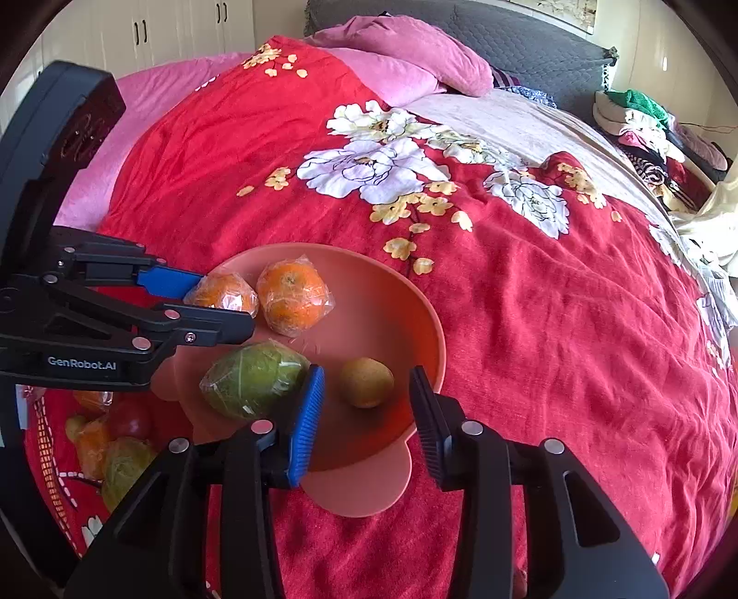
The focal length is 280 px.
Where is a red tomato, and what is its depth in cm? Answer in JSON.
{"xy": [137, 423], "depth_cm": 11.2}
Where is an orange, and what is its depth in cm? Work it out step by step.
Pixel: (295, 298)
Edges: (264, 313), (320, 276)
Size in the image = sqrt((320 - 264)^2 + (313 - 276)^2) = 67 px
Actual size ≈ 3.8 cm
Distance from the camera = focal length * actual size / size in the image = 280 * 3.8 / 67 = 15.9 cm
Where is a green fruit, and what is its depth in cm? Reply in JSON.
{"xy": [242, 385], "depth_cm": 10.6}
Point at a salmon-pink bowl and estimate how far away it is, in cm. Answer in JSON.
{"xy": [383, 319], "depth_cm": 16.0}
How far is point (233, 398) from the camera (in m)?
0.104
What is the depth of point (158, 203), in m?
0.252
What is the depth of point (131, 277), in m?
0.125
